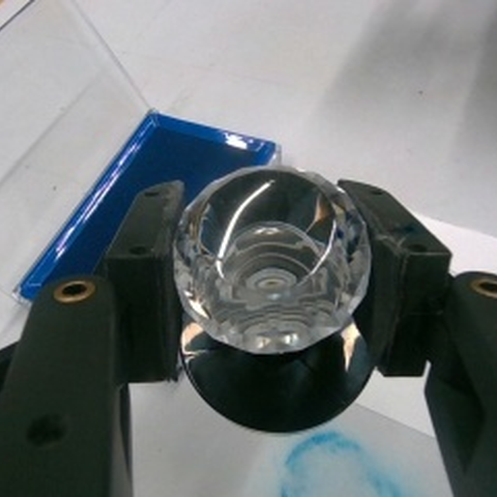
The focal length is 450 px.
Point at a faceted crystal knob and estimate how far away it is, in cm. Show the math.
Pixel: (270, 237)
Edges: (272, 166), (272, 353)
Size in the image = 353 − 166 = 187 px
Physical size ≈ 4.0 cm
Depth = focal length × physical size ÷ size in the image = 450 × 4.0 ÷ 187 = 9.6 cm
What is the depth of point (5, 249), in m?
0.252
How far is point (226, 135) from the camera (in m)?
0.259
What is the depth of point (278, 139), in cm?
27.3
